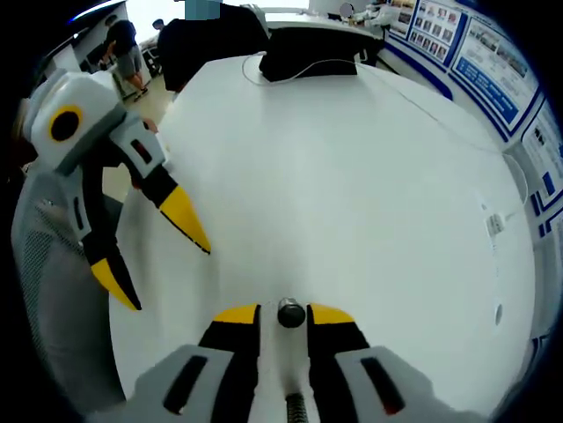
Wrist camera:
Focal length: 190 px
(1) From this vantage point, how far off is point 206,288? Measure in cm.
Solution: 14.6 cm
(2) I want to know how far point 248,102 is from the camera. Measure in cm.
Solution: 25.2 cm
(3) Depth to point 427,165, please. Measure in cm.
Solution: 21.6 cm
(4) For point 180,152 and point 294,292, which is farther from the camera?
Solution: Point 180,152
(5) Now find how far point 180,152 is from point 427,165. Measure in cm.
Solution: 35.7 cm
(6) From where this photo was taken, how far away is point 201,109? Measure in cm.
Solution: 24.8 cm
(7) How far is point 201,109 from point 294,292? Measure in cm.
Solution: 29.9 cm
